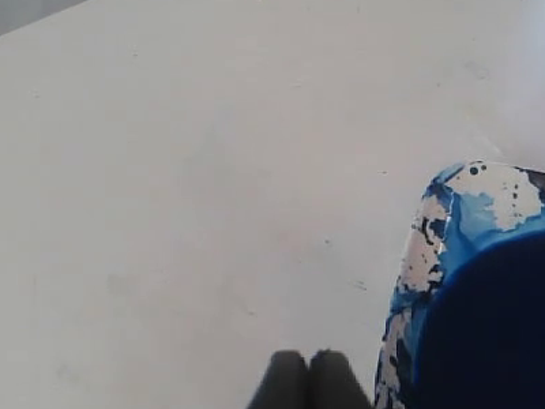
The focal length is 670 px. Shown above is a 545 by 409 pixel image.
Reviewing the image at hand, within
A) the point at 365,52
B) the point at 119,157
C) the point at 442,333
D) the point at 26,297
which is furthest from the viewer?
the point at 365,52

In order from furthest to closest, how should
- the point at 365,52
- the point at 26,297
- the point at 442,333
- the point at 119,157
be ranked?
the point at 365,52, the point at 119,157, the point at 26,297, the point at 442,333

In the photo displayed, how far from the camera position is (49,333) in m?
0.313

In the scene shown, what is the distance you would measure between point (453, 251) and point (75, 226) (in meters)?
0.192

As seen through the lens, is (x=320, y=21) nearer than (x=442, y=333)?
No

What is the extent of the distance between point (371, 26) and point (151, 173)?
0.179 m

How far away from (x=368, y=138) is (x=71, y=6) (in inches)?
9.99

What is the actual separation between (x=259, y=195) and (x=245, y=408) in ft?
0.390

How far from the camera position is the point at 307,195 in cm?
35.8

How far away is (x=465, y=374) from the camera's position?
28.1cm

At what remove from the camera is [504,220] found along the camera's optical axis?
322mm

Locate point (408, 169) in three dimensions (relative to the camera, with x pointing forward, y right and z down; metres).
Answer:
(0.365, 0.074, -0.019)

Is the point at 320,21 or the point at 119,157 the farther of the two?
the point at 320,21

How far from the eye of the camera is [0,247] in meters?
0.348

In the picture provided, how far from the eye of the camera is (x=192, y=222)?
0.351 metres

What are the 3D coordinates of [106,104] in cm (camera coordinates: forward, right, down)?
(41.4, -10.0, -6.0)

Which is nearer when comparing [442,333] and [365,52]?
[442,333]

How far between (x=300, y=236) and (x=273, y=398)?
0.807ft

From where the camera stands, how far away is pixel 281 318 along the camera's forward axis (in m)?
0.311

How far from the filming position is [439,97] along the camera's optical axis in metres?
0.398

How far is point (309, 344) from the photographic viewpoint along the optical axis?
30.1 cm

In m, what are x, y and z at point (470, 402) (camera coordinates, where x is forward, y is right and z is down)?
(0.273, 0.082, 0.082)

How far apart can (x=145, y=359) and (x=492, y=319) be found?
15.6 cm
